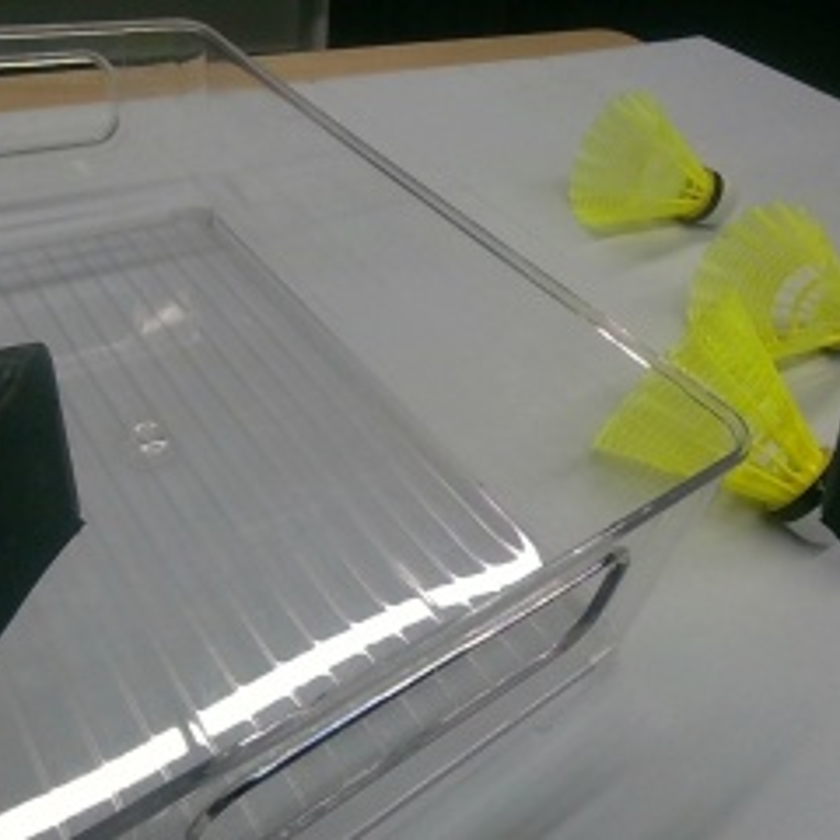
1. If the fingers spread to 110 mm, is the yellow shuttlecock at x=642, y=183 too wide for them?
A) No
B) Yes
A) No
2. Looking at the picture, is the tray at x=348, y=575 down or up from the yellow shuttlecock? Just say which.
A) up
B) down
B) down
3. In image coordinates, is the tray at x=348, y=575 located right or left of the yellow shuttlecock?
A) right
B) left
B) left
